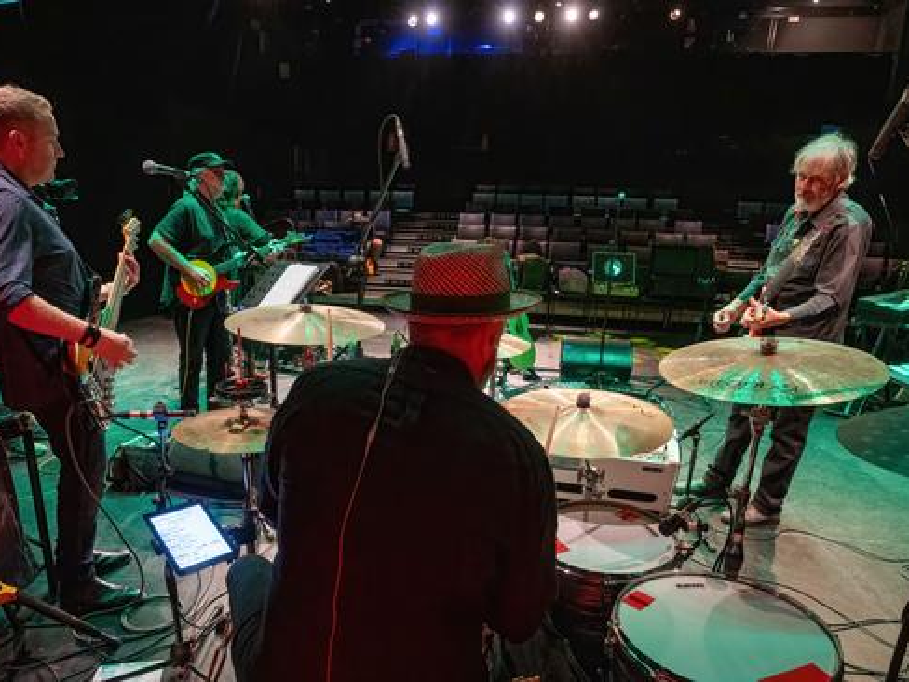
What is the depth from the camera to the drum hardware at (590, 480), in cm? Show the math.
Opposite edges: (591, 460), (591, 499)
True size parallel to the image plane ~ 17.8 cm
Size in the image = 499 - 460 = 39 px
Focal length ~ 590 px
Distance = focal length * true size / size in the image = 590 * 17.8 / 39 = 269.3 cm
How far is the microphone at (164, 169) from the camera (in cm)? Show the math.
Opposite edges: (141, 164), (188, 178)
True size parallel to the image plane ~ 30.3 cm
Size in the image = sqrt((188 - 141)**2 + (178 - 164)**2) = 49 px
Distance = focal length * true size / size in the image = 590 * 30.3 / 49 = 364.8 cm
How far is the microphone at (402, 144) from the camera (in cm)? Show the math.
Opposite edges: (396, 114), (405, 168)
True size parallel to the image plane ~ 23.1 cm
Size in the image = sqrt((405 - 396)**2 + (168 - 114)**2) = 55 px
Distance = focal length * true size / size in the image = 590 * 23.1 / 55 = 247.8 cm
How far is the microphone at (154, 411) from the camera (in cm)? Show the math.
Opposite edges: (111, 412), (196, 411)
True size parallel to the image plane ~ 36.7 cm
Size in the image = sqrt((196 - 111)**2 + (412 - 411)**2) = 85 px
Distance = focal length * true size / size in the image = 590 * 36.7 / 85 = 254.7 cm
